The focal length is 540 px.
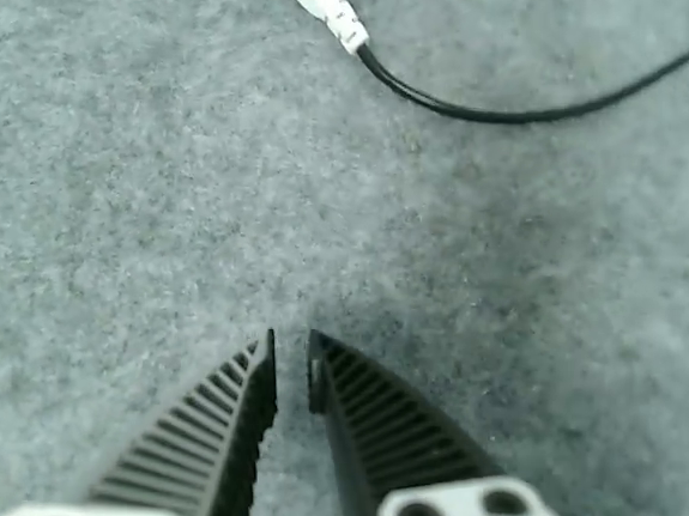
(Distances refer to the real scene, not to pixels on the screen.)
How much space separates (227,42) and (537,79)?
8.5 cm

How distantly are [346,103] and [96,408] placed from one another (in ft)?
0.339

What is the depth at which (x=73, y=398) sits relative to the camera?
13.8 cm

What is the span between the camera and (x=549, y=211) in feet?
0.486

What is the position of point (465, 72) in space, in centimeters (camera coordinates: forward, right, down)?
(14.8, 3.3, -5.0)

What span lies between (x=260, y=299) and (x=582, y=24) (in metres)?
0.115

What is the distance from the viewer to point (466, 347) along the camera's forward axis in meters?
0.144

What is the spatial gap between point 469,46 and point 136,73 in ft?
0.298

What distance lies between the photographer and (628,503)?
143 mm

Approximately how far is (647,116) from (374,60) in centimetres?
7.5

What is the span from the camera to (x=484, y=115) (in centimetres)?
14.7

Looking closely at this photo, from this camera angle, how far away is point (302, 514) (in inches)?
5.41

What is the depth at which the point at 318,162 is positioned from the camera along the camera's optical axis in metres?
0.146

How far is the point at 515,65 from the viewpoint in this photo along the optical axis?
5.87 inches

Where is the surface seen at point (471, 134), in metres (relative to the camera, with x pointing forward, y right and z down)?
(0.148, 0.034, -0.033)

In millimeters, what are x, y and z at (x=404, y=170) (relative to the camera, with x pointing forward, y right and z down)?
(147, 16, -24)

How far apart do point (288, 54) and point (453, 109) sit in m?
0.047

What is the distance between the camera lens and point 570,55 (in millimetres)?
150
